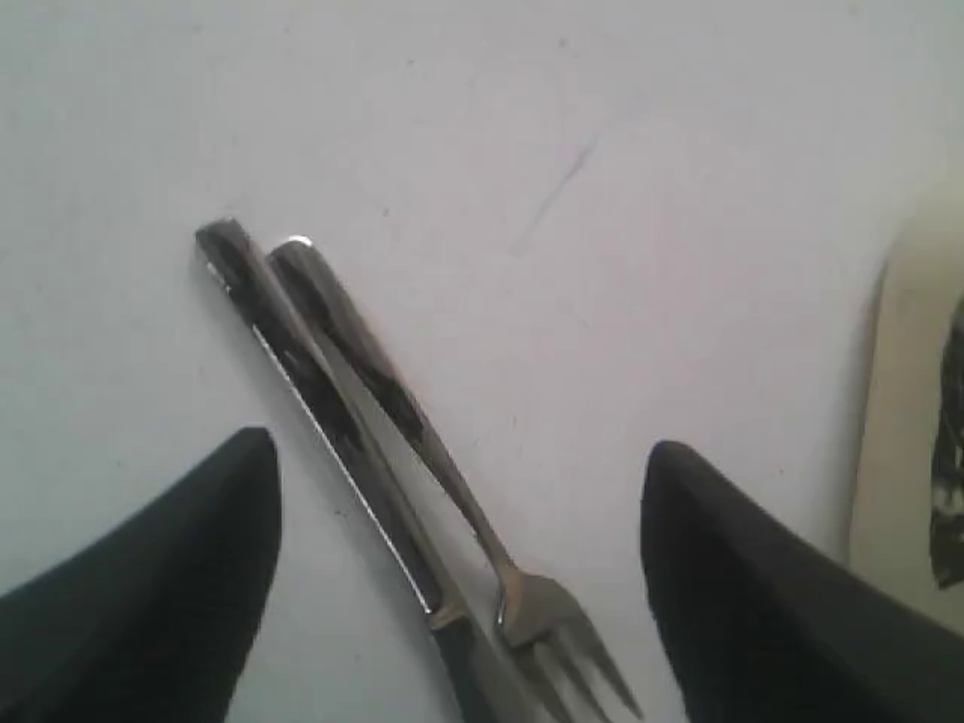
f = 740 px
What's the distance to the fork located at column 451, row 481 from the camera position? ~0.193 m
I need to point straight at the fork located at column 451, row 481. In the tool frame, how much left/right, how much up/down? 0.009 m left / 0.030 m down
